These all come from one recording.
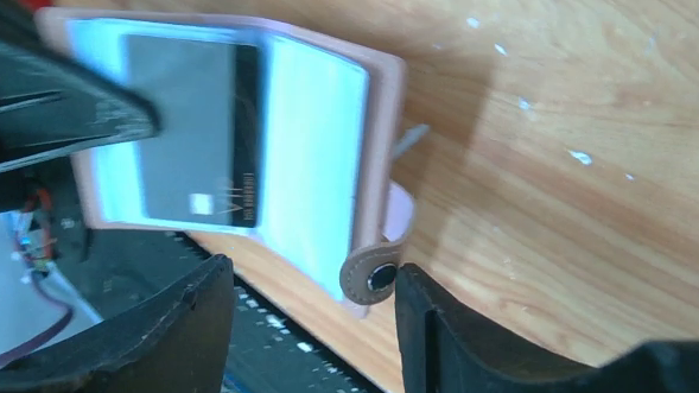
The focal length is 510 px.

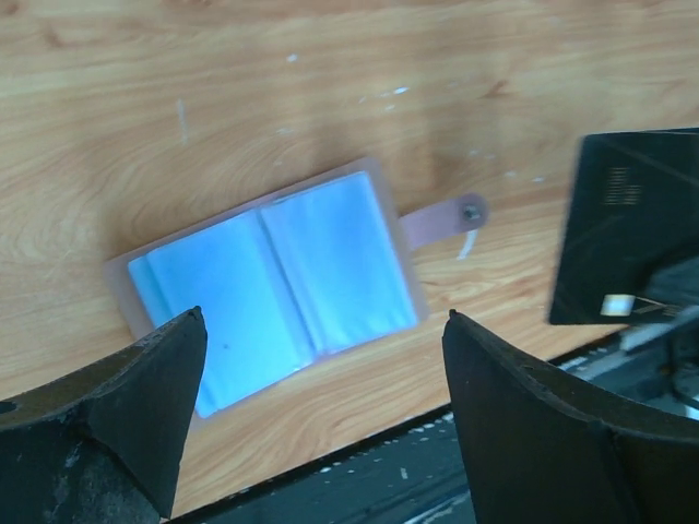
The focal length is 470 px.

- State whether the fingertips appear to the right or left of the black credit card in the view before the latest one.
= right
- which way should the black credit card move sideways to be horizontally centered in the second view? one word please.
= left
